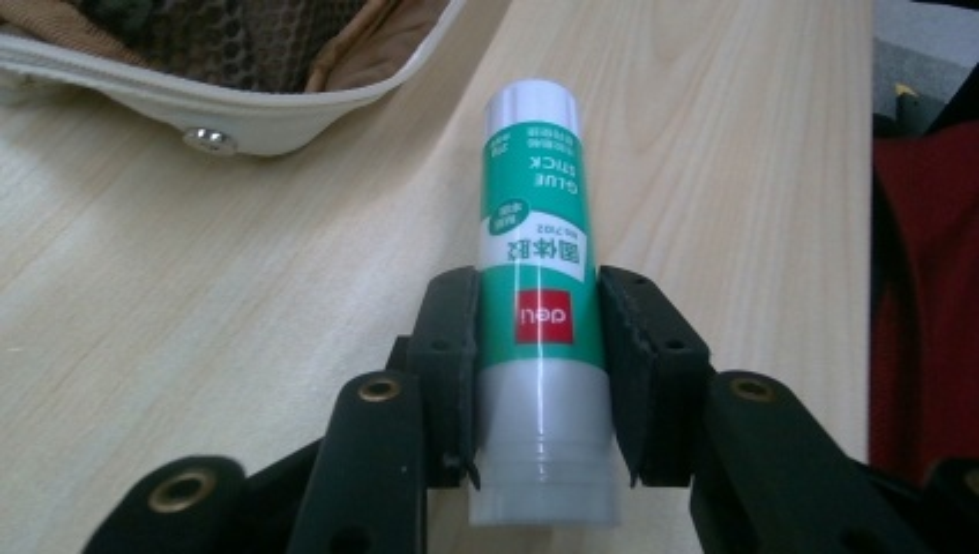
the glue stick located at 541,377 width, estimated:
0.8 in.
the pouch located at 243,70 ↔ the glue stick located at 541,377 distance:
3.9 in.
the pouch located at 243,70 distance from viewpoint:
4.6 in.
